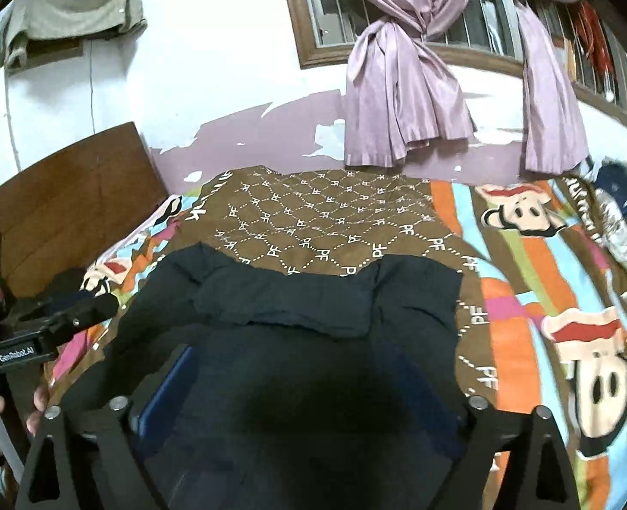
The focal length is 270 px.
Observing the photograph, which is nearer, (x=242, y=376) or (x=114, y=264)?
(x=242, y=376)

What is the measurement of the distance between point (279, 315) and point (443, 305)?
0.651 feet

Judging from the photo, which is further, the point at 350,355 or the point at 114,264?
the point at 114,264

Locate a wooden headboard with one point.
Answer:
(65, 190)

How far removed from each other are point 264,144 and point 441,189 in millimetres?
685

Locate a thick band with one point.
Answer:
(285,302)

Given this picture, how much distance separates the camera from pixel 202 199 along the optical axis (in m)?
0.791

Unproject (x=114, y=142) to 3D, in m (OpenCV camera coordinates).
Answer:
(-0.838, -0.505, 0.817)

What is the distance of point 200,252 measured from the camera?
410 mm

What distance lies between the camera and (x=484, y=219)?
0.612 meters

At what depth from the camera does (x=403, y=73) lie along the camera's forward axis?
0.628 metres

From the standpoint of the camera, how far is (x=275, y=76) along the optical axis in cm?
80.4

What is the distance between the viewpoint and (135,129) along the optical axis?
0.917m

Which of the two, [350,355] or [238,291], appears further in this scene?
[238,291]

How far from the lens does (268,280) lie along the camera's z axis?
347 millimetres

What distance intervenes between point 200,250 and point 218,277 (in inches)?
3.34

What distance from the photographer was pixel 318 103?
84.7 centimetres

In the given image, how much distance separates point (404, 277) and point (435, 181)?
0.525m

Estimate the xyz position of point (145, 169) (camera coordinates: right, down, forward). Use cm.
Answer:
(-76.8, -41.1, 100.3)
